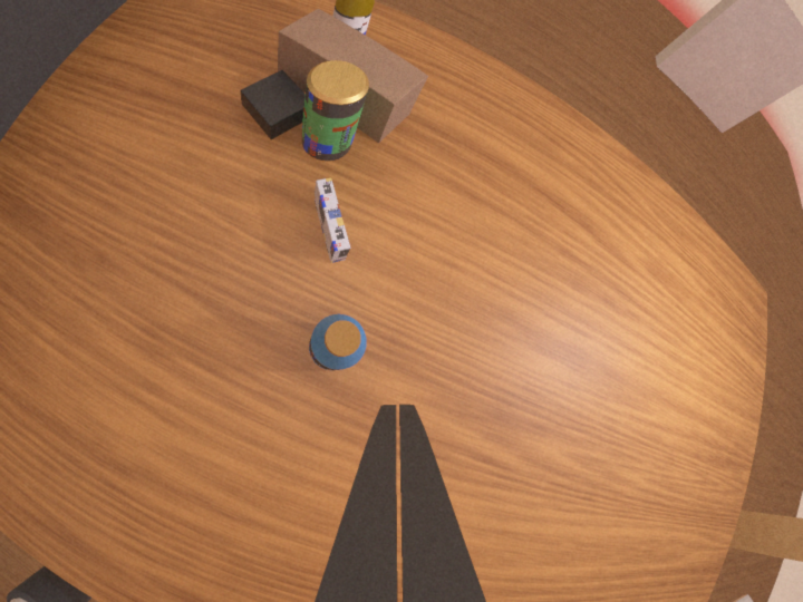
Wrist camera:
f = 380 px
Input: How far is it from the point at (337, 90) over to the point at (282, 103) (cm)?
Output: 12 centimetres
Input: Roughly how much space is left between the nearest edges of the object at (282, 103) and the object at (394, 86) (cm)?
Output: 1 centimetre
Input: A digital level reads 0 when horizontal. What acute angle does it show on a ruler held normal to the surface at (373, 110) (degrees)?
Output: 0°
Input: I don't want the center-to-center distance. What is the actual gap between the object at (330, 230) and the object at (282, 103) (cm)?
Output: 10 centimetres
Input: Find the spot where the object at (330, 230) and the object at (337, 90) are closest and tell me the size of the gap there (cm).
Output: 5 centimetres
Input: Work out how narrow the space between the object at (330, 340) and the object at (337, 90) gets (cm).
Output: 20 centimetres
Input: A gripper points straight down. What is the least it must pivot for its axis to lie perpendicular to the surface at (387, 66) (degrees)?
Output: 0°
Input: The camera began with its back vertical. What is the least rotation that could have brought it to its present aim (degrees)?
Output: 71°
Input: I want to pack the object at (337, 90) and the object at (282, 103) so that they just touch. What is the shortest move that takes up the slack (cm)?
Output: 1 centimetre
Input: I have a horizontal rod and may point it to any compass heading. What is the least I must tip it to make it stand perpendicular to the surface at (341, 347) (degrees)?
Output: 90°
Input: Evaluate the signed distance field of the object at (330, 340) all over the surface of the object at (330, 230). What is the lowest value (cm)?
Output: 7 centimetres
